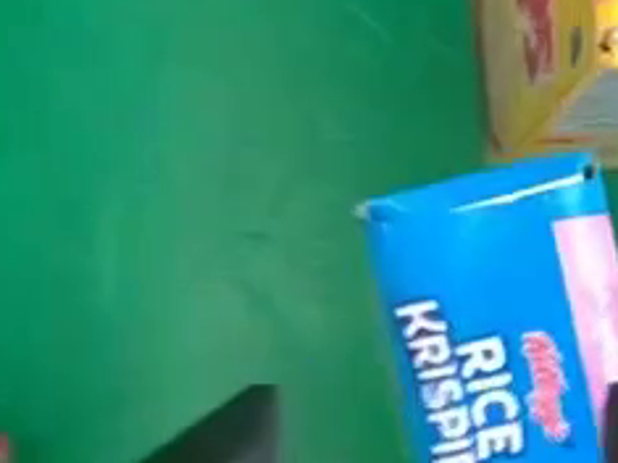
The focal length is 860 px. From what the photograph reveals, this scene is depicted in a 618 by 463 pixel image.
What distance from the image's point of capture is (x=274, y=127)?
271mm

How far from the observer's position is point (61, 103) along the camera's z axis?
0.279 m

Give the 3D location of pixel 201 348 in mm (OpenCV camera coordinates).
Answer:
(-33, 36, 266)

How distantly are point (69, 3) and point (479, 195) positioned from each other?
7.47 inches

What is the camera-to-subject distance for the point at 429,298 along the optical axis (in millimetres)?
137

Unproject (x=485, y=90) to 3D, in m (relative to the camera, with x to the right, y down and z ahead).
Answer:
(0.055, -0.044, 0.266)

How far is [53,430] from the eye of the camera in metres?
0.267

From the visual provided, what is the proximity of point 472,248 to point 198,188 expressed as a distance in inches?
5.86

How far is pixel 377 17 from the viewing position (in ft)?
0.893

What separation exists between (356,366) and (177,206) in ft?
0.246

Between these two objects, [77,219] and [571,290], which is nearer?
[571,290]

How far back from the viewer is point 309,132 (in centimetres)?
27.0

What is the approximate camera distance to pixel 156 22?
0.279 meters

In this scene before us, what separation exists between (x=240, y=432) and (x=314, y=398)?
176 millimetres

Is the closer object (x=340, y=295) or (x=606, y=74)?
(x=606, y=74)

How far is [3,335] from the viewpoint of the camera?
27.2 centimetres

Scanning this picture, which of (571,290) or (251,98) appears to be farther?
(251,98)

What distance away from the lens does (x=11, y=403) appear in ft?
0.885

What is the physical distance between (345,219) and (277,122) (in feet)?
0.123

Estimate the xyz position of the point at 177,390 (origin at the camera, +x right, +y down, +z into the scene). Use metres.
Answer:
(-0.040, 0.049, 0.265)
